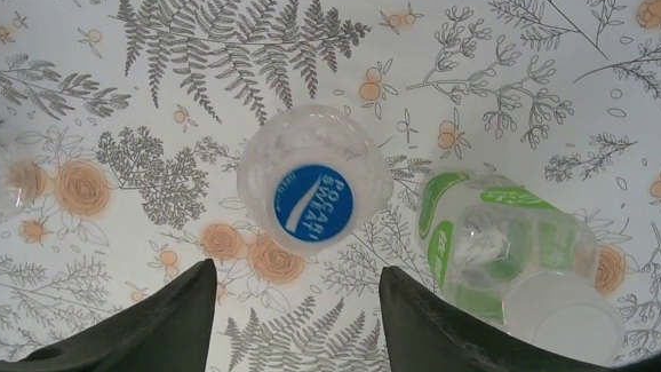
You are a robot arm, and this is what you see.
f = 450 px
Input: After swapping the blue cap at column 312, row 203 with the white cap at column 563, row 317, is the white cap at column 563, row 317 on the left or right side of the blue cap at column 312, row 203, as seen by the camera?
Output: left
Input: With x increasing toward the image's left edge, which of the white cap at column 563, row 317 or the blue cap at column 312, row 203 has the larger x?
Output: the blue cap
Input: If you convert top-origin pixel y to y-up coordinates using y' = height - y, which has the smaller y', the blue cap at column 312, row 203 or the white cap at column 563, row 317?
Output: the white cap
